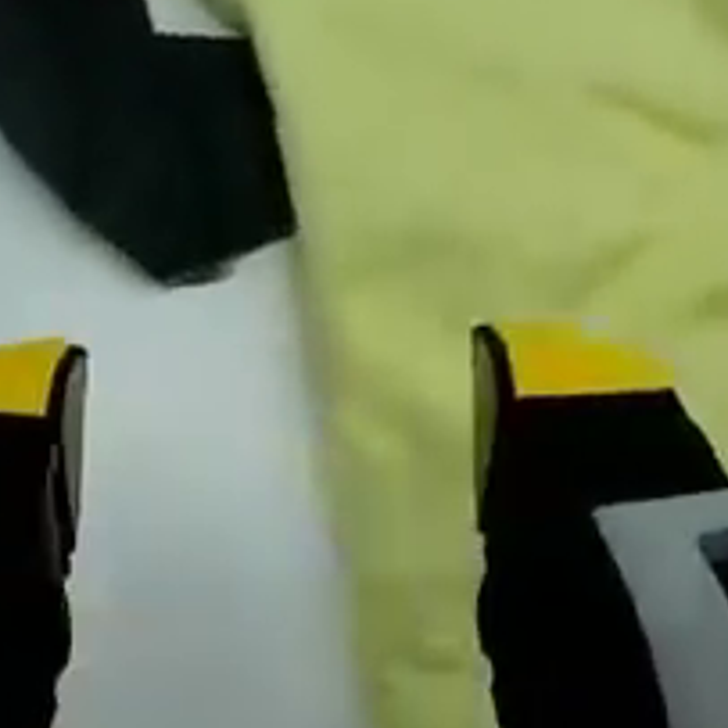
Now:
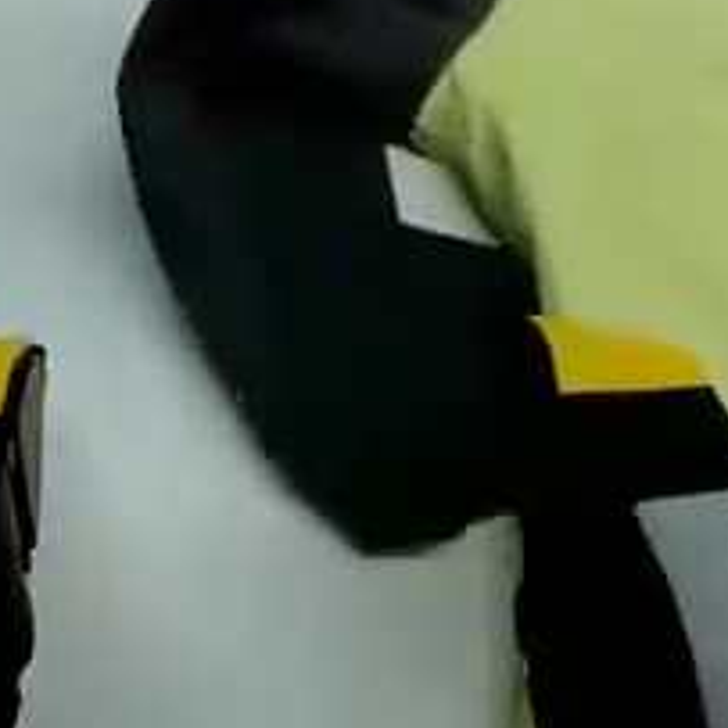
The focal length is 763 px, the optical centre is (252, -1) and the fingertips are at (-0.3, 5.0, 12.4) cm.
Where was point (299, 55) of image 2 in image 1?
out of view
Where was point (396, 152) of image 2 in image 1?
out of view
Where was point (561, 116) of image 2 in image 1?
out of view
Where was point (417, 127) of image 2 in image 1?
out of view
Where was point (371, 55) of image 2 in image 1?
out of view
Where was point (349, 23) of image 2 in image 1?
out of view
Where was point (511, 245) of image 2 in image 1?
[248, 35]
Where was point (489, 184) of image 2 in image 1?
out of view
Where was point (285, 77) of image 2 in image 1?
out of view
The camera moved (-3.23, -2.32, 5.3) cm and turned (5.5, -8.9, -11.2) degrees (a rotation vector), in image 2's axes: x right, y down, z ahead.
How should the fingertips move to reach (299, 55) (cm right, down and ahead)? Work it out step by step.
Match in image 1: out of view, so can't triangulate
Depth by eye ≈ 19.1 cm
Right of the camera = (x − centre x) × depth / focal length = (299 − 252) × 19.1 / 763 = 1.2 cm
Down from the camera = (y − centre y) × depth / focal length = (55 − (-1)) × 19.1 / 763 = 1.4 cm
Offset = (right, down, depth) − fingertips = (1.2, 1.4, 19.1) − (-0.3, 5.0, 12.4) = (1.5, -3.6, 6.7) cm
Between the fingers? no
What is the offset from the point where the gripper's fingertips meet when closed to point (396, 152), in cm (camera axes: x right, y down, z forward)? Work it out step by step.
Match in image 1: out of view, so can't triangulate
Depth by eye ≈ 19.0 cm
Right of the camera = (x − centre x) × depth / focal length = (396 − 252) × 19.0 / 763 = 3.6 cm
Down from the camera = (y − centre y) × depth / focal length = (152 − (-1)) × 19.0 / 763 = 3.8 cm
Offset = (right, down, depth) − fingertips = (3.6, 3.8, 19.0) − (-0.3, 5.0, 12.4) = (3.9, -1.2, 6.6) cm
Between the fingers? no
